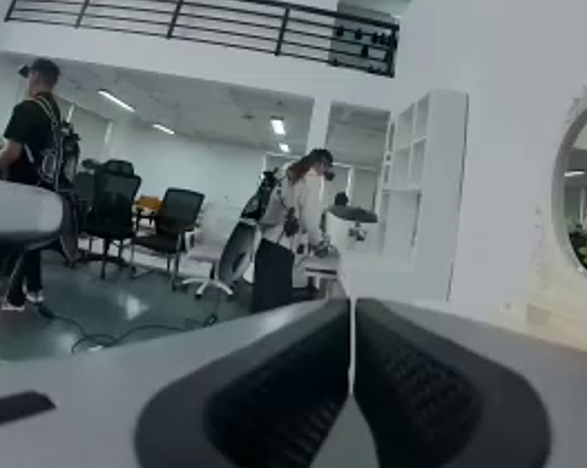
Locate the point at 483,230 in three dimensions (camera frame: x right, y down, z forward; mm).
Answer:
(954, 24, 1583)

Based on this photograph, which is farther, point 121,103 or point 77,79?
point 121,103

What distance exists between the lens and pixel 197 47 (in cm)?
384.5

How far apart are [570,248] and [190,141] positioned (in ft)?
20.531

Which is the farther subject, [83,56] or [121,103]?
[121,103]

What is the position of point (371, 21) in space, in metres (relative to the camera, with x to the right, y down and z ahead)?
(1.002, -2.823, 3.817)

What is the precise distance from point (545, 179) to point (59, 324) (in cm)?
308.1

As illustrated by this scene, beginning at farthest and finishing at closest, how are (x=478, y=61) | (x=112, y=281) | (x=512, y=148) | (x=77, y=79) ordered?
1. (x=77, y=79)
2. (x=112, y=281)
3. (x=478, y=61)
4. (x=512, y=148)

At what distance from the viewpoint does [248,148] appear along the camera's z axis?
242.72 inches

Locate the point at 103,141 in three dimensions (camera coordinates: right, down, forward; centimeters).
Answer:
(-379.3, -161.7, 624.5)

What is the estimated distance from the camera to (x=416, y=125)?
208.9 centimetres

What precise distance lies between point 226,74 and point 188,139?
261.9 cm

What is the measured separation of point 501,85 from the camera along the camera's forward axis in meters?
1.418

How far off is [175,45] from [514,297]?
176.04 inches

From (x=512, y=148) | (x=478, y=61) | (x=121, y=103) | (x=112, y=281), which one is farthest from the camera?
(x=121, y=103)

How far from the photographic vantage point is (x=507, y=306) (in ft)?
3.746

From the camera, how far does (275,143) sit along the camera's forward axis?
589.4cm

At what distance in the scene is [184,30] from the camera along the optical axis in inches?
152.75

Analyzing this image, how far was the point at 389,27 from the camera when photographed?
383.7cm

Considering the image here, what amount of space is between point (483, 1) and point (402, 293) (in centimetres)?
190.5

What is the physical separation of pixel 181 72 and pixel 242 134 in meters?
2.104

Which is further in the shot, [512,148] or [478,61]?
[478,61]

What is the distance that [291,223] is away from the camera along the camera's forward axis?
8.014 feet
